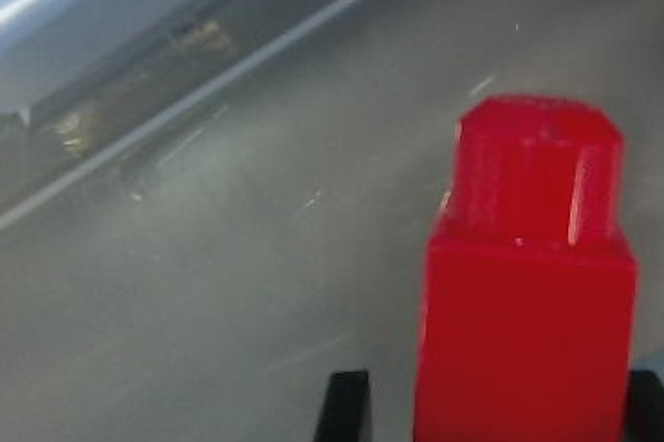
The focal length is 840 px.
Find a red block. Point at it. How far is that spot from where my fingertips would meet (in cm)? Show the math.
Where the fingertips would meet: pixel (492, 424), depth ≈ 16.0 cm
Red block: pixel (524, 356), depth ≈ 12.1 cm
Forward = object depth − fingertip depth = 12.1 − 16.0 = -3.9 cm
Right of the fingertips ≈ 0.2 cm
Down from the fingertips ≈ -2.4 cm
Total distance = √(forward² + right² + down²) = √((-3.9)² + 0.2² + (-2.4)²) = 4.6 cm
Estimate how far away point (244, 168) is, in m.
0.161
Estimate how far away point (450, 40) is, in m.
0.153
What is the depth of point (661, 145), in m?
0.153
